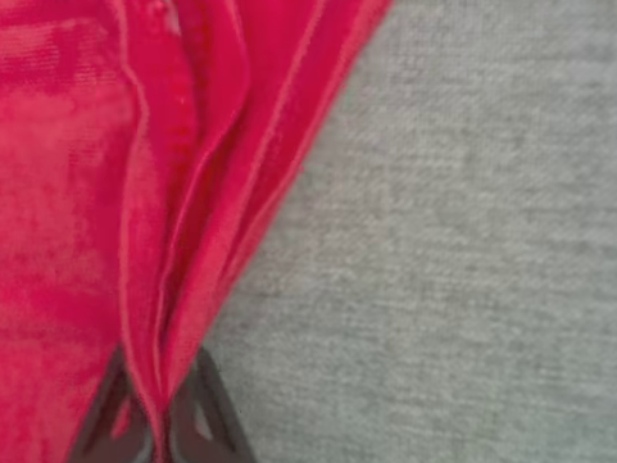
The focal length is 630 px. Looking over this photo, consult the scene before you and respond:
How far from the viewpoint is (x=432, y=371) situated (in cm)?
9.6

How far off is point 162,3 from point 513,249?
2.35 inches

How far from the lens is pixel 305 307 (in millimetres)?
96

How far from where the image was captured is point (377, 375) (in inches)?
3.79

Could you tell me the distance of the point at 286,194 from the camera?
0.095 meters

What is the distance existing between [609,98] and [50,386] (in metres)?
0.088

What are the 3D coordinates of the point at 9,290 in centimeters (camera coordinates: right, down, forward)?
(-4.5, 0.9, 8.9)

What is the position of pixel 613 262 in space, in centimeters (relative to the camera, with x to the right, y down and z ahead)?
(4.0, 0.5, 9.8)

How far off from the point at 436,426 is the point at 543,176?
0.123ft

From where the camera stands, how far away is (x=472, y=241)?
9.7cm

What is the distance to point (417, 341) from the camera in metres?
0.096

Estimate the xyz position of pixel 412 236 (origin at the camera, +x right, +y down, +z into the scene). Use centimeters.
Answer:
(1.4, 0.1, 9.6)

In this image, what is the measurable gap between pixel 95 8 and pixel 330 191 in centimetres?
4.3

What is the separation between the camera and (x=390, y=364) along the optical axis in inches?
3.79

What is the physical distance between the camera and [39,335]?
9.0 centimetres

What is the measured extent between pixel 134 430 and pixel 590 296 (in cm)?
6.4

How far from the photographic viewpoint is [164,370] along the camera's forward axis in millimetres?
85

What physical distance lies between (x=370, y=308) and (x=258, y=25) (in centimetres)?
4.3
